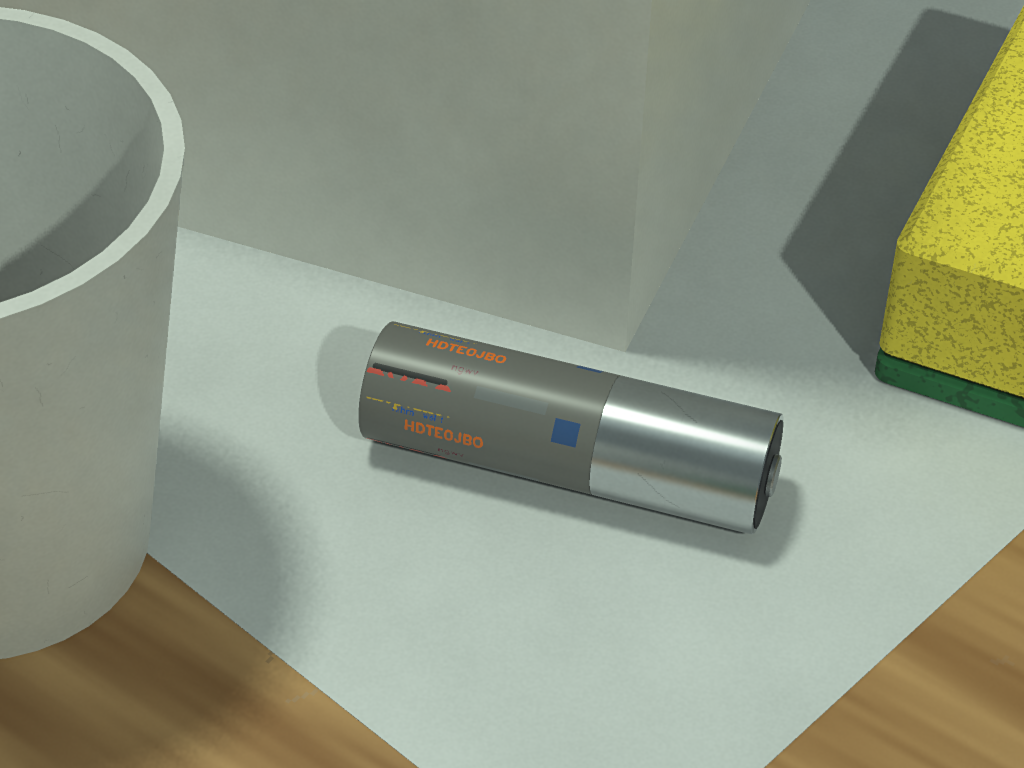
Question: Calculate the distance from the battery seen at (571, 426) to the spot at pixel (930, 398).
a: 1.6 inches
b: 2.9 inches
Answer: b: 2.9 inches

Question: Calculate the distance from the spot at pixel (188, 221) to the spot at pixel (51, 635).
a: 4.1 inches
b: 2.4 inches
c: 7.2 inches
Answer: a: 4.1 inches

Question: Calculate the distance from the spot at pixel (665, 330) to the spot at pixel (621, 760).
a: 8.0 inches
b: 3.9 inches
Answer: b: 3.9 inches

